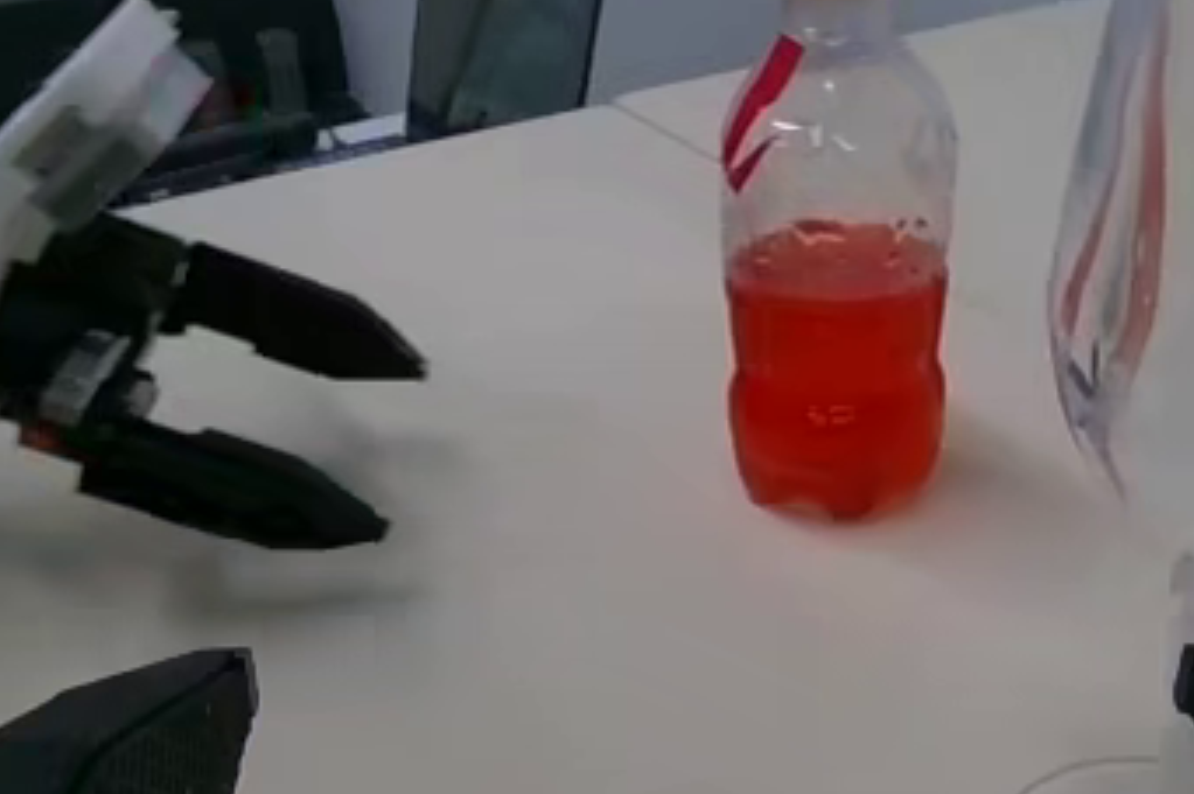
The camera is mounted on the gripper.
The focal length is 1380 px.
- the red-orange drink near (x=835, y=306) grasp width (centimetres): 5.4
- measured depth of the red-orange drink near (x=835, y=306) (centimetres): 34.6
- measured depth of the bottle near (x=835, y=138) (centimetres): 32.6
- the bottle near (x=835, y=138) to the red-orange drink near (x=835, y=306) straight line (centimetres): 4.2
